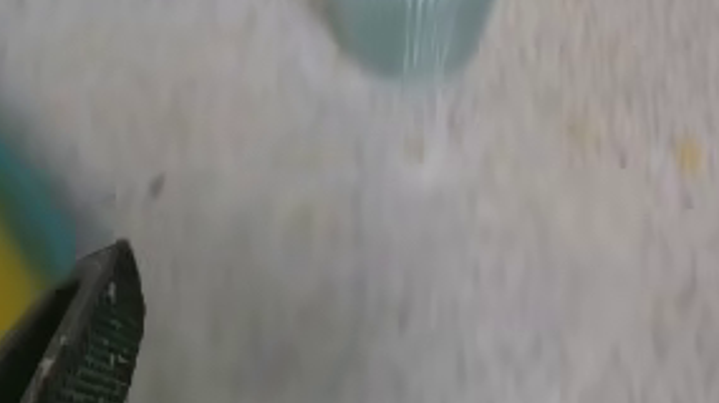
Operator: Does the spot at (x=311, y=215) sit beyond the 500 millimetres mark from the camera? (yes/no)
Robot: no
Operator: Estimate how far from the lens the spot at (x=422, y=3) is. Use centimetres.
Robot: The camera is 32.0 centimetres from the spot at (x=422, y=3).
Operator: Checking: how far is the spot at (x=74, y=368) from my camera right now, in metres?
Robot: It's roughly 0.093 metres from the lens.
